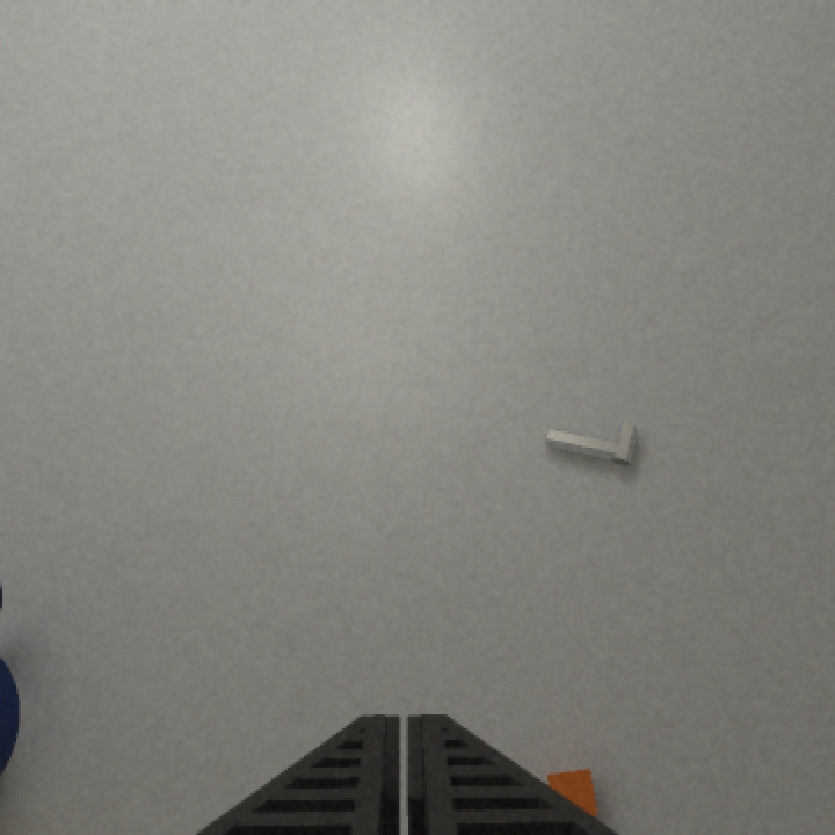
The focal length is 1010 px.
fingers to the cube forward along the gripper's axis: 24.6 cm
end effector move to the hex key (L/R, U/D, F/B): 9.3 cm right; 0.1 cm up; 32.4 cm forward
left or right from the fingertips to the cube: Right
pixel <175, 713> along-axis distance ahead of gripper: 30.9 cm
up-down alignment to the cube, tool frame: 13.2 cm down
